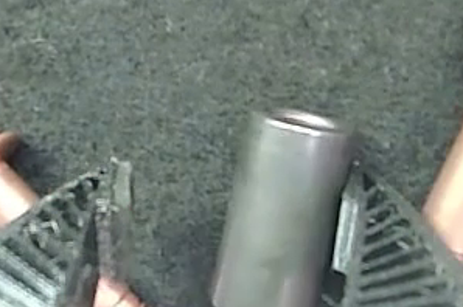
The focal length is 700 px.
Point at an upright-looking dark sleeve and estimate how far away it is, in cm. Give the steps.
Pixel: (285, 219)
Endpoints: (228, 208), (332, 234)
Span in pixels = √((332 − 228)² + (234 − 208)²) = 107 px
Physical span ≈ 1.8 cm
Depth = focal length × physical span / span in pixels = 700 × 1.8 / 107 = 11.8 cm
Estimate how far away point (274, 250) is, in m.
0.118
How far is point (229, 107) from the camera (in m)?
0.133
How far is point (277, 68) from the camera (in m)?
0.129
